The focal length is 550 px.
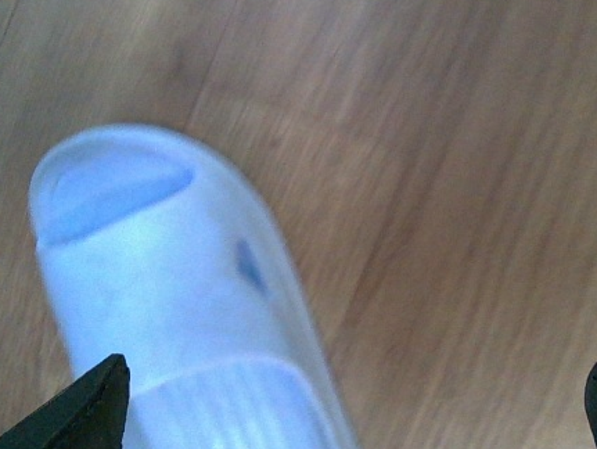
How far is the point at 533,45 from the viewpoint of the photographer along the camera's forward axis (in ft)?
0.844

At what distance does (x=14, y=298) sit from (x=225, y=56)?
0.152 meters

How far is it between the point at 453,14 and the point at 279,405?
19.6 centimetres

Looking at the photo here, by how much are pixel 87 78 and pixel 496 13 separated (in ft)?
0.642

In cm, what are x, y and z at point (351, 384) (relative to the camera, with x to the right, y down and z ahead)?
(2.4, 7.2, 24.3)

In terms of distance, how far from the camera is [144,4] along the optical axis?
0.893 ft

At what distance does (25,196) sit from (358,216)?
15.7 cm

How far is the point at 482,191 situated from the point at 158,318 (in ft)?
0.500

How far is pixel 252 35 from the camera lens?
267 millimetres

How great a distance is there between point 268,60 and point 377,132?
0.204 feet

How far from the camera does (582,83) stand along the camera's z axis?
0.831ft

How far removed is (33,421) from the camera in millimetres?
78

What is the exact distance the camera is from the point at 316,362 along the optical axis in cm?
23.9

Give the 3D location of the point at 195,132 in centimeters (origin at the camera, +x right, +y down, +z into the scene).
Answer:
(-4.8, -4.3, 26.3)

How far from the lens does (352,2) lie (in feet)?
0.870

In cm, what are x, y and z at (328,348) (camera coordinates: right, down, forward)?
(1.4, 5.6, 24.6)

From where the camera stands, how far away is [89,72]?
0.269 metres

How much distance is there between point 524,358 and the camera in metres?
0.239
